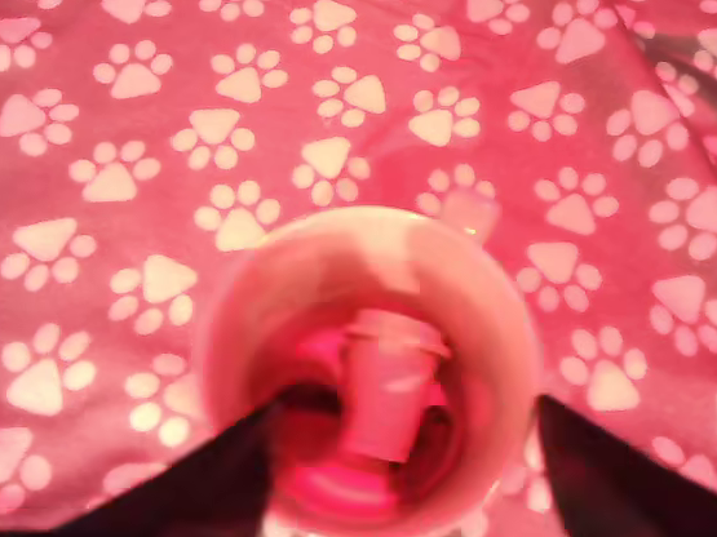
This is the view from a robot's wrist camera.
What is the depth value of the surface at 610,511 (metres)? 0.088
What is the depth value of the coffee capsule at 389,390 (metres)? 0.179
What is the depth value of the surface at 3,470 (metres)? 0.199
